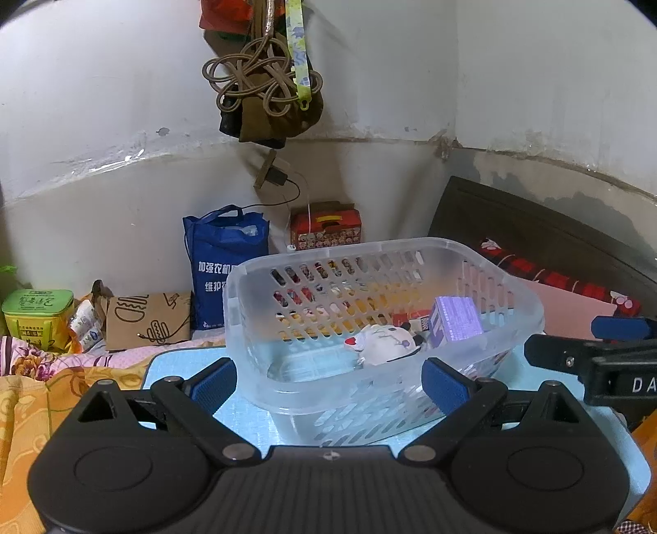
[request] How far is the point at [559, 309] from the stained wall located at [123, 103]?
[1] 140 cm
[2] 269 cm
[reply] 1
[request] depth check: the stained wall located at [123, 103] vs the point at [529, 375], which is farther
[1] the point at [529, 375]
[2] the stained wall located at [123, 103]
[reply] 2
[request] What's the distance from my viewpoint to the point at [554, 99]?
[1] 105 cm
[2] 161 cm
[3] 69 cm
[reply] 3
